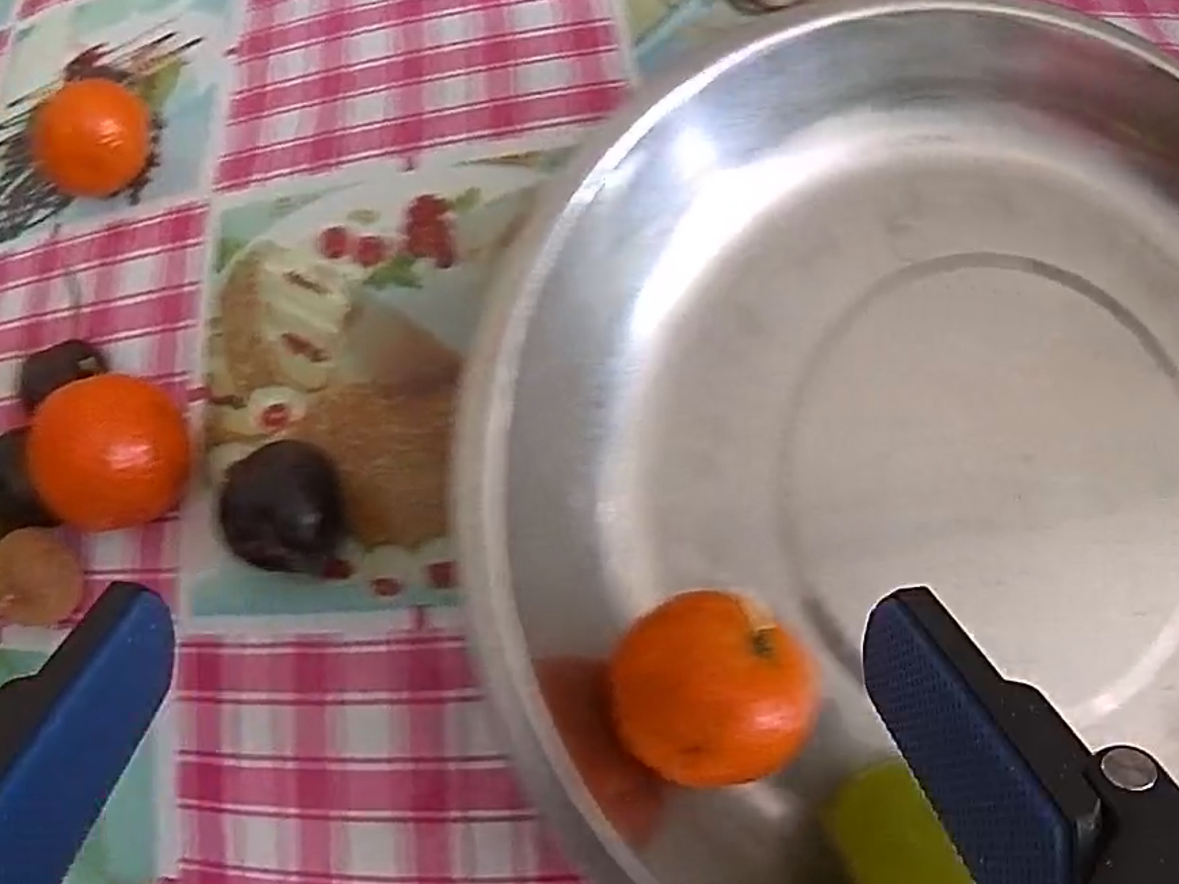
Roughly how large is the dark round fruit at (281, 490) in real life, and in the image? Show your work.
Real size ≈ 2.9 cm
Edge pixels: (281, 439), (281, 571)
Apparent size = 571 - 439 = 132 px
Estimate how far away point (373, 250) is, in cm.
21.5
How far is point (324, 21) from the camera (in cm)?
25.9
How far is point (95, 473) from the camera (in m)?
0.168
